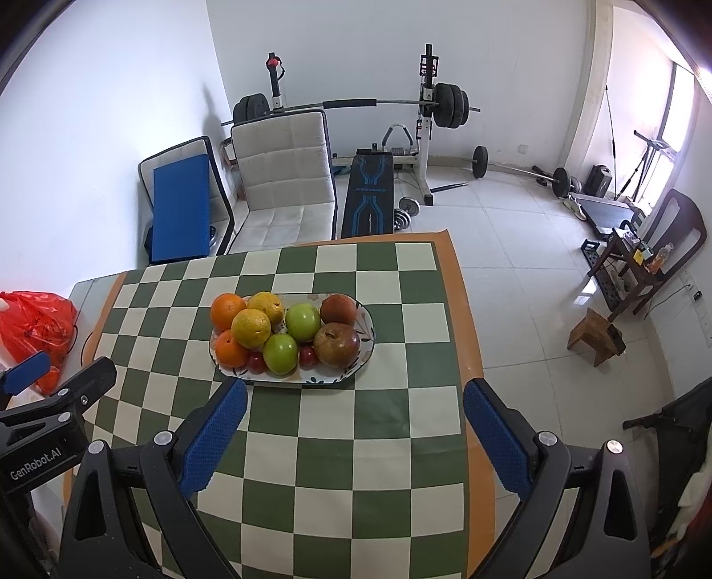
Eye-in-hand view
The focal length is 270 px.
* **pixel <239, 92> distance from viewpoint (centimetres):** 149.1
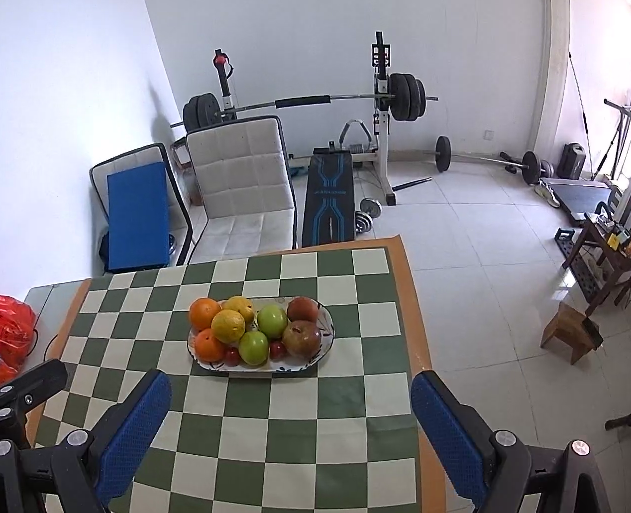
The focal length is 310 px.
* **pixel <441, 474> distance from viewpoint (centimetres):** 34.5
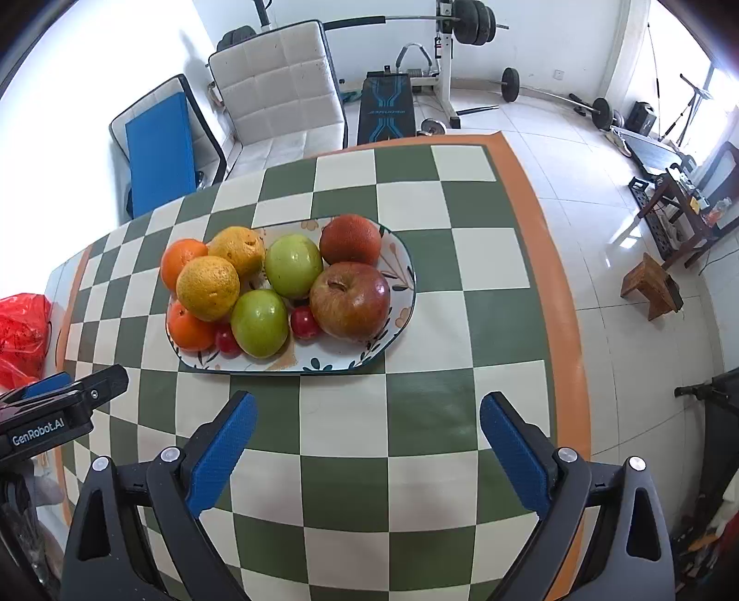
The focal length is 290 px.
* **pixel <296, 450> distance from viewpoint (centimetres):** 23.0
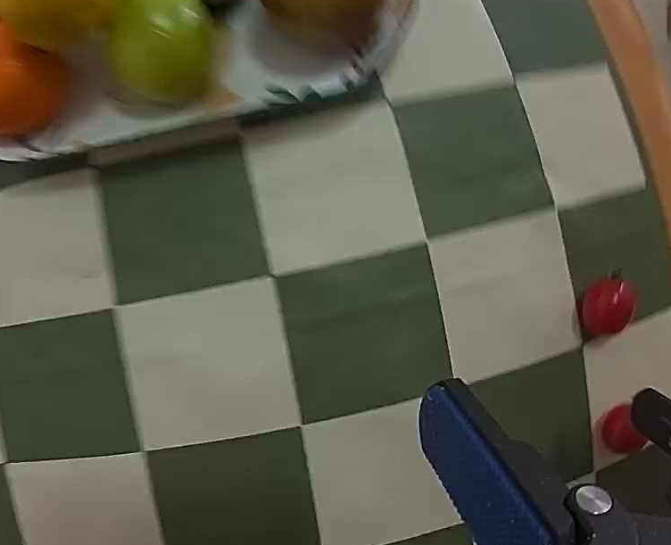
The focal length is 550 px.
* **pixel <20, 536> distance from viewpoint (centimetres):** 23.3
